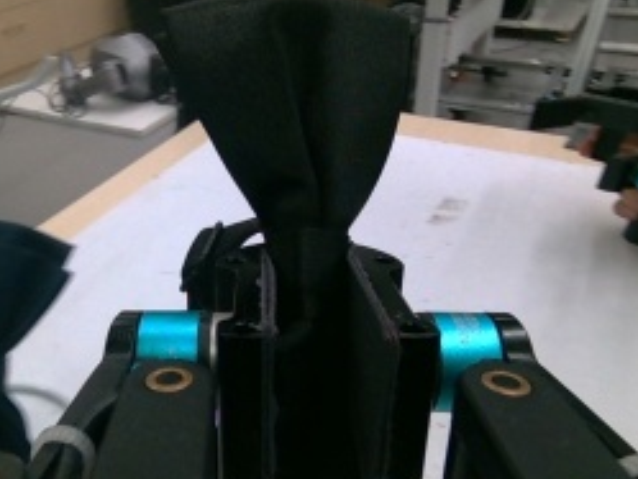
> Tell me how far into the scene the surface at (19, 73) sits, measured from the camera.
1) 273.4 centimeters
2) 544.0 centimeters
1
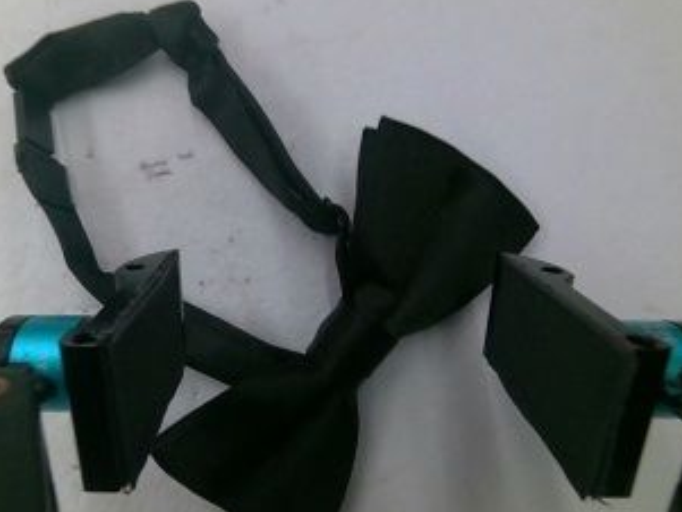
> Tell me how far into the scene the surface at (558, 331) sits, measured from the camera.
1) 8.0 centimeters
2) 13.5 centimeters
1
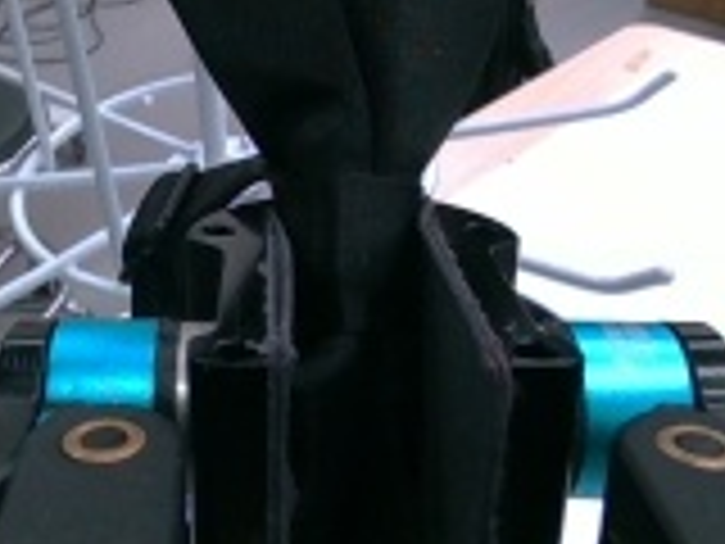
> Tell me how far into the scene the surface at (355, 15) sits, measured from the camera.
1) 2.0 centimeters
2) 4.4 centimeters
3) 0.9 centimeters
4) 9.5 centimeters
4
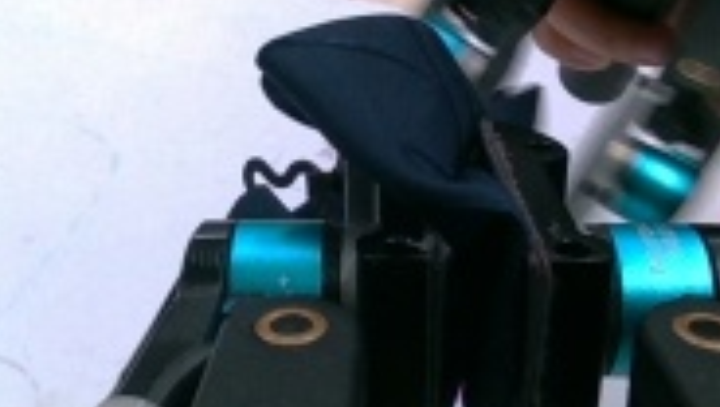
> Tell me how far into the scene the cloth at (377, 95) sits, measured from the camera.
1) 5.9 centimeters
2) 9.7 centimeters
2
